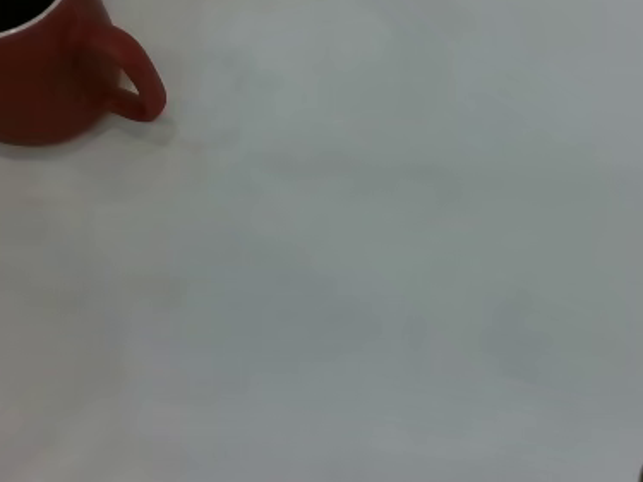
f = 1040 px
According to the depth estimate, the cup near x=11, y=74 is 51.9 cm from the camera.
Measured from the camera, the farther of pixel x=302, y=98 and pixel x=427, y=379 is pixel x=302, y=98.
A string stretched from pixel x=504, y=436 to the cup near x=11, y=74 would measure 29.6 cm.
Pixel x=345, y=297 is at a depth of 53.1 cm.
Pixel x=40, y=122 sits 55.6 cm from the camera.
